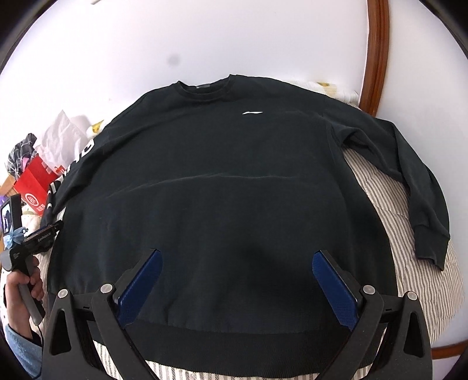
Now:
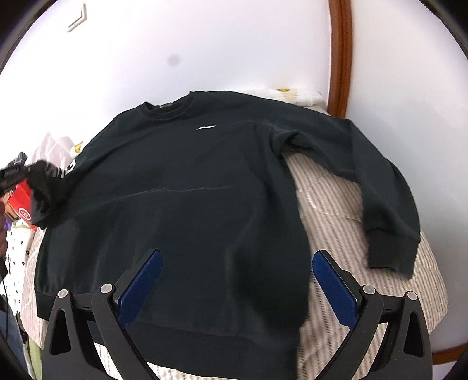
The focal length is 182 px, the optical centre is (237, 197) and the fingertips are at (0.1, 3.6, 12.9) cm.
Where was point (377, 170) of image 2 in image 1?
[419, 173]
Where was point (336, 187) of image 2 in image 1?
[386, 185]
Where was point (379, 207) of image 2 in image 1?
[422, 206]
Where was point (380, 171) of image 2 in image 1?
[421, 174]
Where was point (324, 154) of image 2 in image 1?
[379, 154]
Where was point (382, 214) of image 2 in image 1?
[424, 212]
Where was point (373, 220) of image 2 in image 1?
[418, 217]
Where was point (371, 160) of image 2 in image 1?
[413, 163]
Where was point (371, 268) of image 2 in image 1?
[418, 259]
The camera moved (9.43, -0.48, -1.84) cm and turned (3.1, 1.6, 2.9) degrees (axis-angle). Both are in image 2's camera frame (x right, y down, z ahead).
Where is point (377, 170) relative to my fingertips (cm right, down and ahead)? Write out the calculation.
In image 1: (419, 173)
Lens distortion: too large to triangulate
Depth: about 22.1 cm
Right of the camera: about 22.2 cm
Down from the camera: about -4.2 cm
From the fingertips = (right, down, depth) - fingertips = (22.2, -4.2, 22.1) - (0.1, 3.6, 12.9) = (22.1, -7.8, 9.2) cm
Would closing now pinch that exact spot? no
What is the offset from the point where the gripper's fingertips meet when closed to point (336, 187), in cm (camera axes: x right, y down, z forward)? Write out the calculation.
In image 1: (386, 185)
Lens distortion: too large to triangulate
Depth: about 26.9 cm
Right of the camera: about 16.5 cm
Down from the camera: about -1.6 cm
From the fingertips = (right, down, depth) - fingertips = (16.5, -1.6, 26.9) - (0.1, 3.6, 12.9) = (16.4, -5.2, 14.0) cm
Would closing now pinch that exact spot? no
